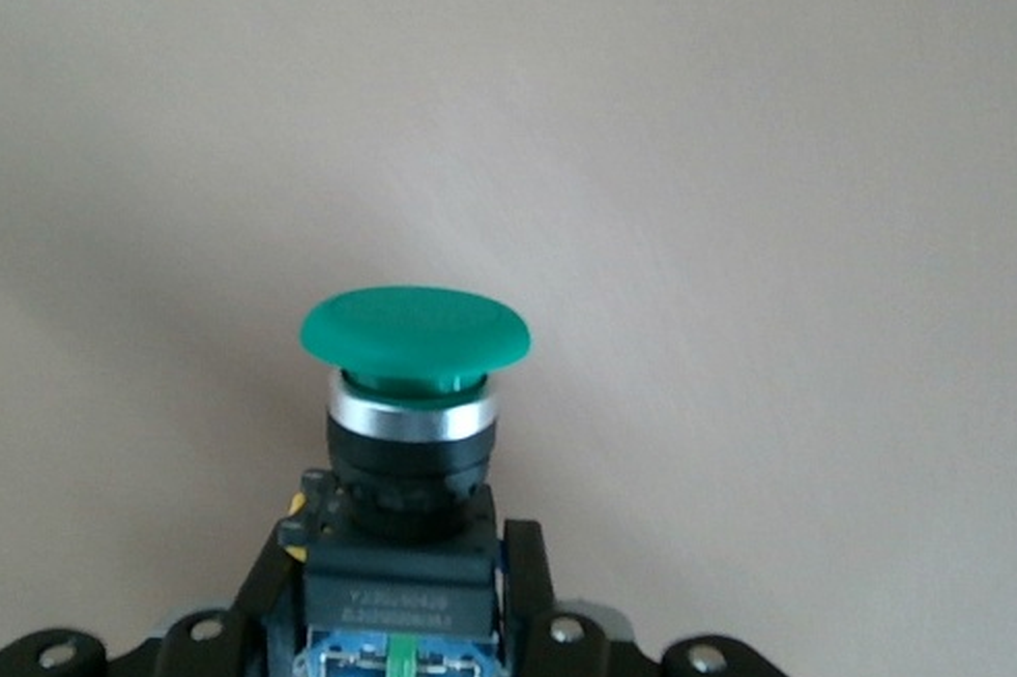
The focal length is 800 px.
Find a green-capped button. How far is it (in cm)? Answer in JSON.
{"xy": [411, 342], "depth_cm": 12.8}
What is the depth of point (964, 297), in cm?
26.0
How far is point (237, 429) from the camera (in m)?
0.249
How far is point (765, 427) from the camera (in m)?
0.257
